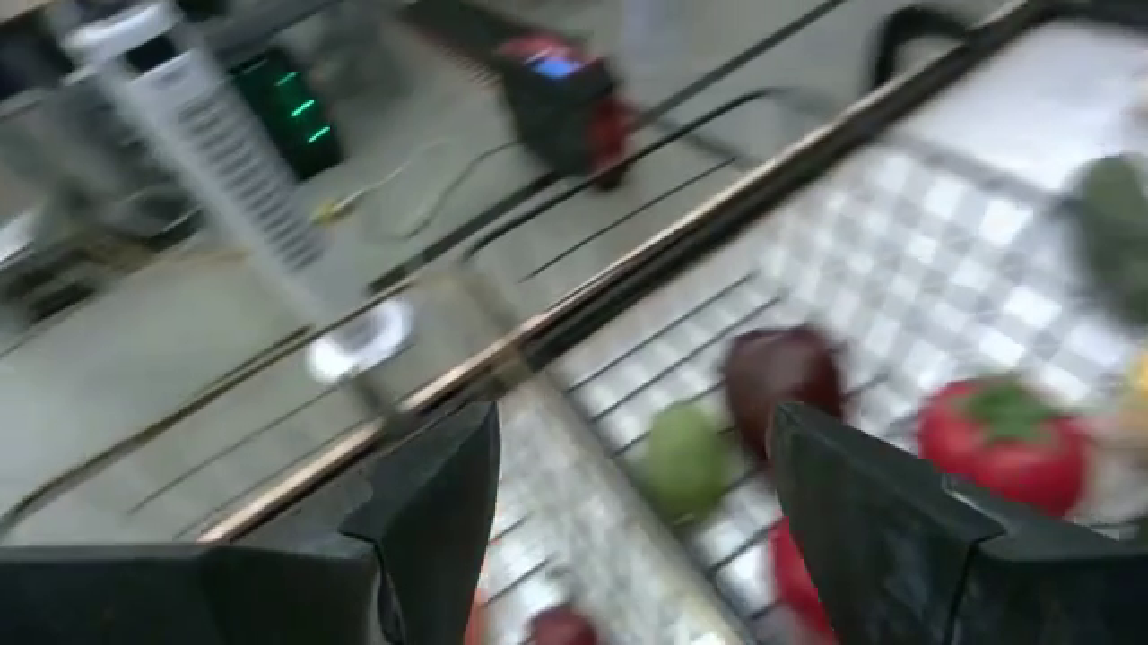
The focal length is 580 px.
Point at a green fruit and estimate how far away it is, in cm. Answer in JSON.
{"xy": [682, 455], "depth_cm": 28.9}
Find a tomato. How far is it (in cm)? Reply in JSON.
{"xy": [1003, 445], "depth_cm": 24.4}
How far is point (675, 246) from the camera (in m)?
0.429
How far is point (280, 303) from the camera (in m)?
1.926
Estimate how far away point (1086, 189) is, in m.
0.377
